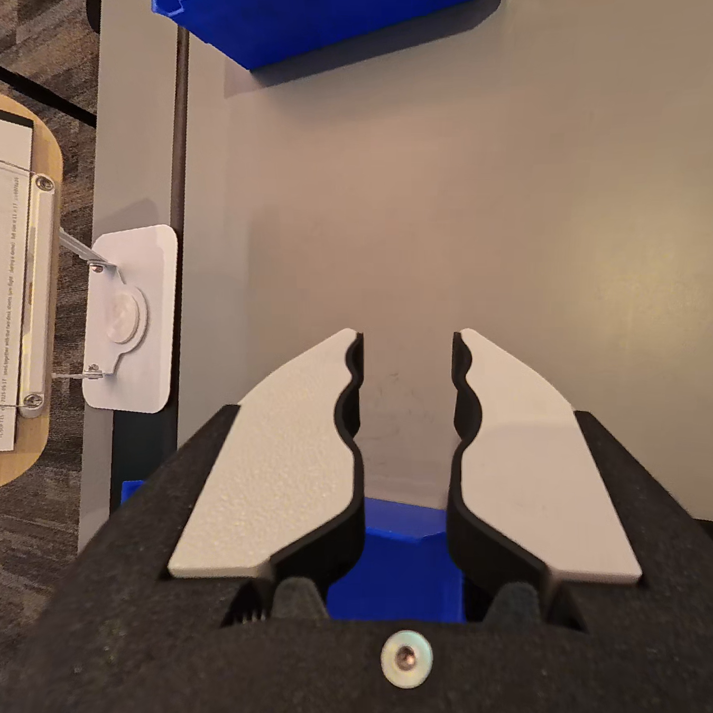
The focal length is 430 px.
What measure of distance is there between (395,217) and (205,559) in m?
0.362

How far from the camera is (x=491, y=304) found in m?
0.337

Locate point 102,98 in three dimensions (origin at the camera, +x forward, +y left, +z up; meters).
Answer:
(0.633, 0.337, 0.350)

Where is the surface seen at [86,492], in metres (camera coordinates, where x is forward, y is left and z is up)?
(0.605, 0.344, -0.178)

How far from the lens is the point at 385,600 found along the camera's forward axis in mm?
373

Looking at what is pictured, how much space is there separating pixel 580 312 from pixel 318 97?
336 mm

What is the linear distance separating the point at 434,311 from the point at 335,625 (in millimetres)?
327

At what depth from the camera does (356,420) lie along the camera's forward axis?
0.356ft

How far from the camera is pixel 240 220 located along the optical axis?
488mm

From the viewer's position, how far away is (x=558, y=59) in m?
0.319

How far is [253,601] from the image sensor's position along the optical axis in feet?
0.213

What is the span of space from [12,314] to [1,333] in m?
0.018

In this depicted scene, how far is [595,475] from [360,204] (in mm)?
376

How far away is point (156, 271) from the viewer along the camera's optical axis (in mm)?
550

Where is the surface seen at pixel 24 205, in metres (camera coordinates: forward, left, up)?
(0.414, 0.284, 0.132)

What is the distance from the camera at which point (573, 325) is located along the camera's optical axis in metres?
0.303

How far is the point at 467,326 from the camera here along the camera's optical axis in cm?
34.7

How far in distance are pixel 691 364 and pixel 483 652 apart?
30.4 cm
